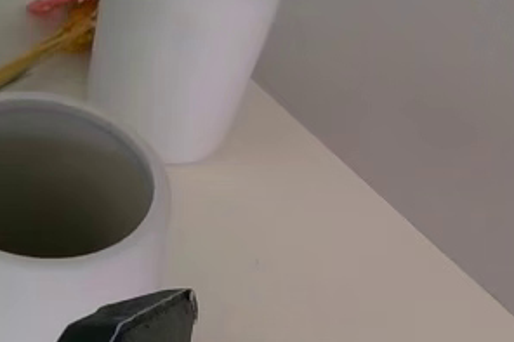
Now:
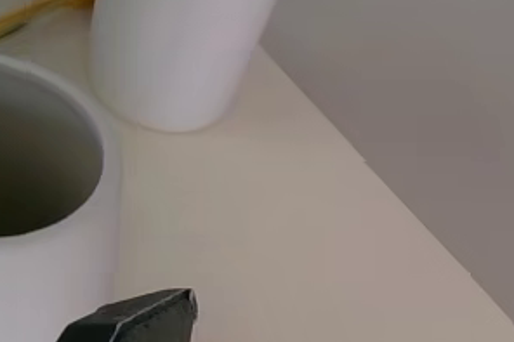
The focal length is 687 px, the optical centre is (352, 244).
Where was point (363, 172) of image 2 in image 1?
[358, 189]
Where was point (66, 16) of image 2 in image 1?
[63, 61]
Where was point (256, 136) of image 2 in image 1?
[253, 162]
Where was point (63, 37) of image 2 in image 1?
[62, 81]
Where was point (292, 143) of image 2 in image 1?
[288, 166]
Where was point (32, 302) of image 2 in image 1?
hidden
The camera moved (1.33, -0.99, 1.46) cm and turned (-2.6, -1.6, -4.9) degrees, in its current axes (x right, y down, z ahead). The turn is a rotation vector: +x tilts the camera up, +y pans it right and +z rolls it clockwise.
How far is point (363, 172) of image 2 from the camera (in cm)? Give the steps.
Match in image 1: (358, 189)
Lens distortion: small
Corrected for the turn = (358, 189) rotated by (2.6, 1.6, 4.9) degrees = (383, 159)
Parallax in x = 383 - 363 = 20 px
Pixels from centre = 383 - 352 = 31 px
Depth = (focal length × move right - pixels from centre × move ahead) / parallax = (687 × 1.33 - 31 × 1.46) / 20 = (913.71 - 45.26) / 20 = 868.45 / 20 = 43.4 cm
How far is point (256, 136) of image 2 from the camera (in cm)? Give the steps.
Match in image 1: (253, 162)
Lens distortion: small
Corrected for the turn = (253, 162) rotated by (2.6, 1.6, 4.9) degrees = (281, 123)
Parallax in x = 281 - 256 = 25 px
Pixels from centre = 281 - 352 = -71 px
Depth = (focal length × move right - pixels from centre × move ahead) / parallax = (687 × 1.33 - (-71) × 1.46) / 25 = (913.71 - (-103.66)) / 25 = 1017.37 / 25 = 40.7 cm
